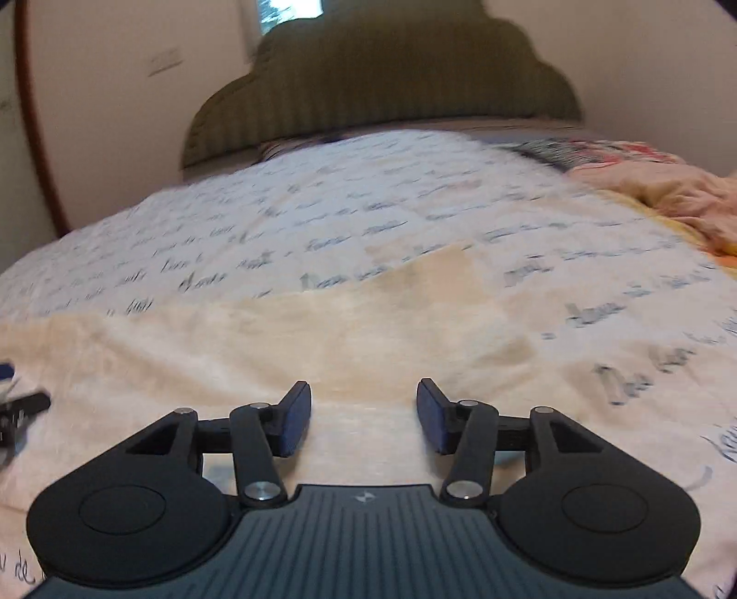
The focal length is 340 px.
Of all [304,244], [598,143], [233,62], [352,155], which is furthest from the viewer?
[233,62]

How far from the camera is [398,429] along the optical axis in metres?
0.15

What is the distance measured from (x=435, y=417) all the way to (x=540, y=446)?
42 millimetres

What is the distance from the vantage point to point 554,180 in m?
0.43

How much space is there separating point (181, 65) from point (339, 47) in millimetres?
704

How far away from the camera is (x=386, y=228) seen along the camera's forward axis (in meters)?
0.33

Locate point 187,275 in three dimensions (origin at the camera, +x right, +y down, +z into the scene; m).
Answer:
(-0.182, -0.036, 0.313)

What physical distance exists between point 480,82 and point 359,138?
1090mm

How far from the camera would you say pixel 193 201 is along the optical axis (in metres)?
0.58

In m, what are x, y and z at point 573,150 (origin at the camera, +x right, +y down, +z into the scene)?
(0.537, -0.418, 0.710)

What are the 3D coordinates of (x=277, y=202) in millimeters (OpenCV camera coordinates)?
(-126, -152, 453)

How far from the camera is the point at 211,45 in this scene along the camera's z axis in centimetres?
104.3

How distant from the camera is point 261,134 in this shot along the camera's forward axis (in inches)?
51.10

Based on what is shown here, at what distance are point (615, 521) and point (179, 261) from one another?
16.33 inches

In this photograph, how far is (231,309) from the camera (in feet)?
0.82

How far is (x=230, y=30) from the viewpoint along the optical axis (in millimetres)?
1029

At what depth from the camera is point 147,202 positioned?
672 mm

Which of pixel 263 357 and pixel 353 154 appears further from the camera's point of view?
pixel 353 154

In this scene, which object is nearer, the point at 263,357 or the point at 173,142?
the point at 263,357

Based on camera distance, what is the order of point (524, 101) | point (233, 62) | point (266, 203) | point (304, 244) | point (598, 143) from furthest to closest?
point (524, 101) > point (233, 62) > point (598, 143) > point (266, 203) > point (304, 244)

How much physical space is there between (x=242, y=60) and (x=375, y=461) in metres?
1.62

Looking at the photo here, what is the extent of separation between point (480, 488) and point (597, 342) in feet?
0.56

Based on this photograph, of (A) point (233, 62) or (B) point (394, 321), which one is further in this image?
(A) point (233, 62)
